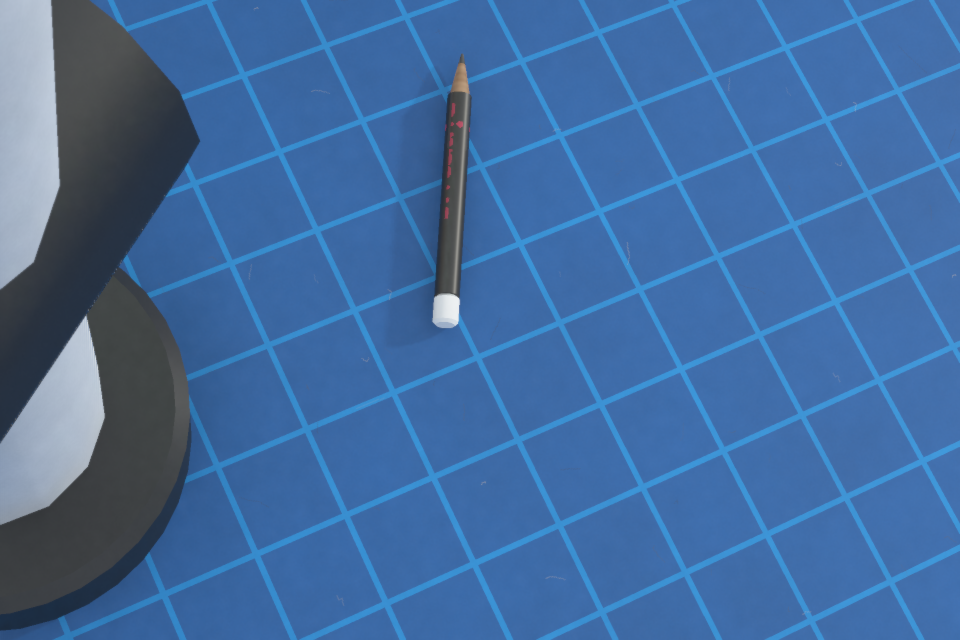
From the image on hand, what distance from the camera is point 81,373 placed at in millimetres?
436

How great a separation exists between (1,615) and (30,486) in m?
0.045

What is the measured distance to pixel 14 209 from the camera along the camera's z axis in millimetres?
300

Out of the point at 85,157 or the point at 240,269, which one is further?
the point at 240,269

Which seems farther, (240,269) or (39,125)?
(240,269)

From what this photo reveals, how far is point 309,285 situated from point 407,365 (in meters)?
0.040

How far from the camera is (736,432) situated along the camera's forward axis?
557 millimetres

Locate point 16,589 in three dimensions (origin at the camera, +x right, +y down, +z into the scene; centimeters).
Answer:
(-12.5, 7.3, 47.7)

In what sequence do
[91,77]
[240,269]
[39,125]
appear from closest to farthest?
[39,125]
[91,77]
[240,269]

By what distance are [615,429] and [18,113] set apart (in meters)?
0.313

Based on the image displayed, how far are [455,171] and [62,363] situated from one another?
189 millimetres

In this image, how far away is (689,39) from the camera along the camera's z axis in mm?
600

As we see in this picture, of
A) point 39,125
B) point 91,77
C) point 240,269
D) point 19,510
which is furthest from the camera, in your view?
point 240,269

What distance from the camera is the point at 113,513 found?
1.597 feet

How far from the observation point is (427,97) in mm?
579

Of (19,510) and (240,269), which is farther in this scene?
(240,269)

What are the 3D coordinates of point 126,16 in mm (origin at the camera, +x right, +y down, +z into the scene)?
(-115, -99, 574)

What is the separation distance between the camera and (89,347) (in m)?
0.443

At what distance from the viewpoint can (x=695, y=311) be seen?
0.568 metres

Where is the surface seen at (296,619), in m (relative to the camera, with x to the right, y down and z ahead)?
(-0.054, 0.088, 0.519)

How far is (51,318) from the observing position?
345mm

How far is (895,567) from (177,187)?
0.254 metres
